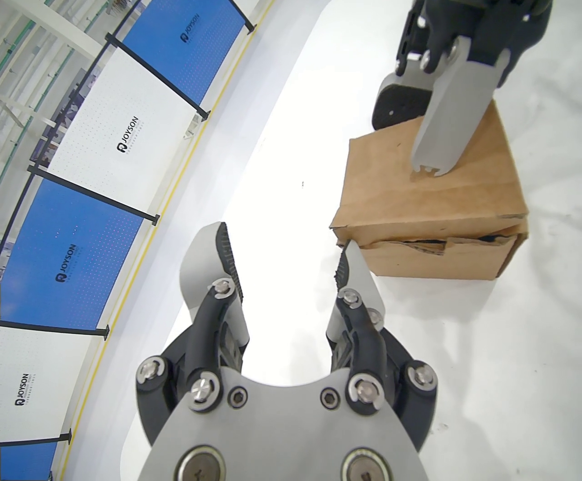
Q1. i need the depth for the point at (x=241, y=91)
Answer in a sentence.
A1. The camera sees the point at (x=241, y=91) at a depth of 226.3 cm.

Q2. how far away is the point at (x=331, y=166) from the camera in this shot
Answer in a sentence.
A2. The camera sees the point at (x=331, y=166) at a depth of 26.3 cm.

Q3. What's the range from the camera to the carton located at (x=454, y=213)? Answer in a sentence.
A3. Along the camera's viewing axis, the carton located at (x=454, y=213) is 9.4 cm out.

Q4. Let me know the depth of the point at (x=174, y=450). Answer in a sentence.
A4. The z-distance from the camera to the point at (x=174, y=450) is 4.8 cm.

Q5. Determine whether the point at (x=439, y=167) or the point at (x=129, y=148) is closer to the camera. Answer in a sentence.
A5. For the point at (x=439, y=167) versus the point at (x=129, y=148), closer to the camera is the point at (x=439, y=167).

Q6. Distance, the carton located at (x=454, y=213) to the point at (x=439, y=167)? Answer in a sentence.
A6. From the carton located at (x=454, y=213) to the point at (x=439, y=167) it is 2.5 cm.

Q7. From the camera, how far is the point at (x=353, y=303)? Answer in a sentence.
A7. In this image, the depth of the point at (x=353, y=303) is roughly 8.7 cm.

